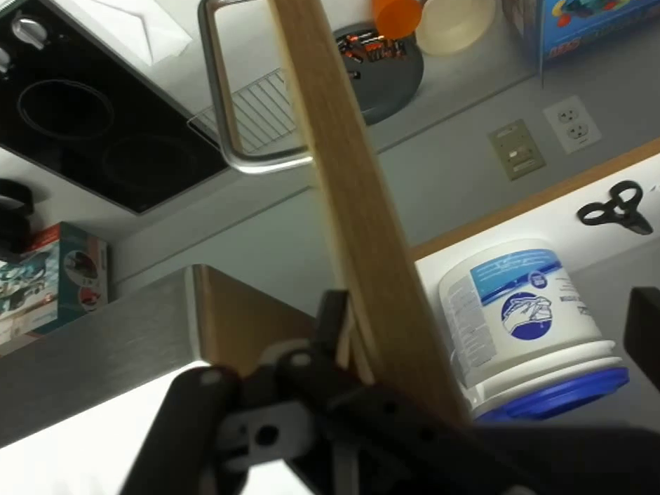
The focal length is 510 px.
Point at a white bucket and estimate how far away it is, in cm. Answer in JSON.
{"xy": [537, 364], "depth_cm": 54.3}
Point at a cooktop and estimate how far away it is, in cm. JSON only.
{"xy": [35, 86], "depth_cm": 78.9}
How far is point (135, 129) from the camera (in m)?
0.92
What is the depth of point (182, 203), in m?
1.15
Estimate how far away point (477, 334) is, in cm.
59.0
